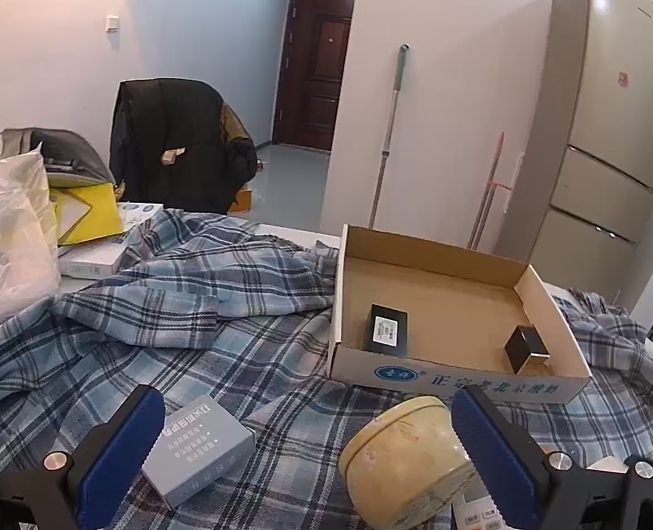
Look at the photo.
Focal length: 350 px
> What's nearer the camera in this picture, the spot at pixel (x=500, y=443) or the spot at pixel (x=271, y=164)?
spot at pixel (x=500, y=443)
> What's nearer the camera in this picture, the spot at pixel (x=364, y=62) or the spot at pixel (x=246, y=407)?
spot at pixel (x=246, y=407)
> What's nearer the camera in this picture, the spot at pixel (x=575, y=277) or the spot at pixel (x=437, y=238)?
spot at pixel (x=575, y=277)
